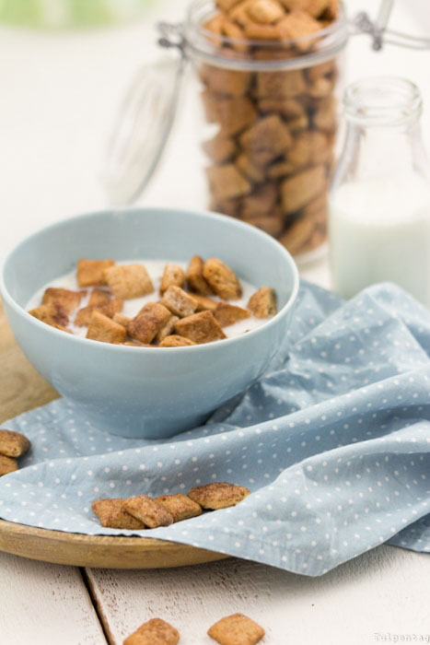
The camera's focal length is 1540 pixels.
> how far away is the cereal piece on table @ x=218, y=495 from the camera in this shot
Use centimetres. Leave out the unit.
62.4
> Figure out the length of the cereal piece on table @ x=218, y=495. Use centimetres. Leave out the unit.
2.5
